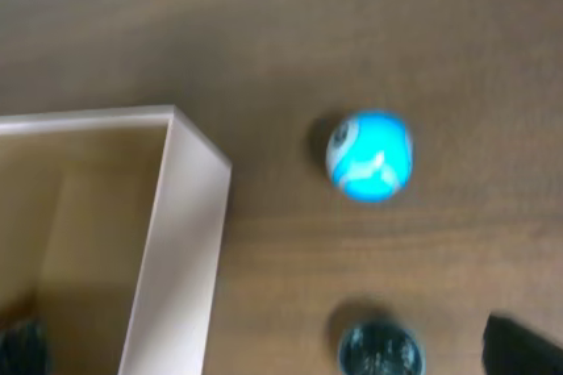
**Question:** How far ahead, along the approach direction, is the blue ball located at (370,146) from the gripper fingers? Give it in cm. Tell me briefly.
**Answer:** 19.2 cm from the fingertips.

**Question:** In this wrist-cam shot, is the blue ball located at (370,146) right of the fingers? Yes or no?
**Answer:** yes

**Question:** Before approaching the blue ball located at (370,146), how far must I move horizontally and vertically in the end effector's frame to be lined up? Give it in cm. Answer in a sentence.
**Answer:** Shift 7.4 cm to the right and 2.1 cm down.

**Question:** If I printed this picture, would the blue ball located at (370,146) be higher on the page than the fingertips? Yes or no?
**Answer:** Yes.

